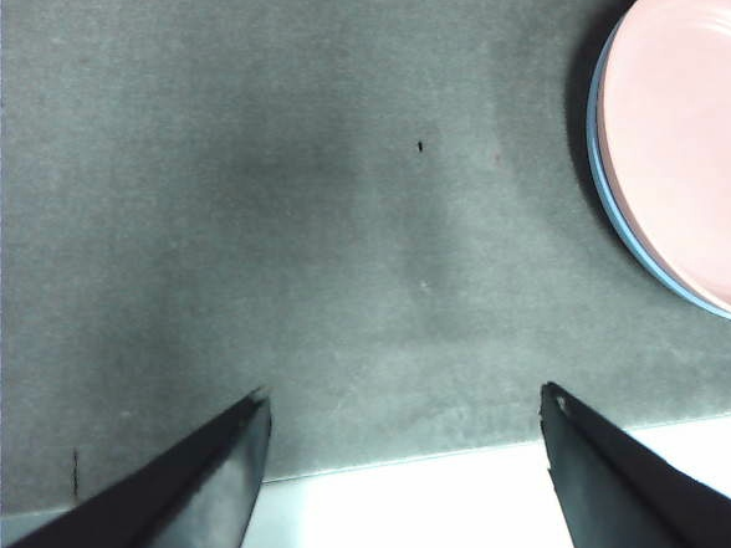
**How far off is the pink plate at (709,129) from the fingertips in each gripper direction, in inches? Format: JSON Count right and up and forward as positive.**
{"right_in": 6.9, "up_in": 1.2, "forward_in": 9.2}

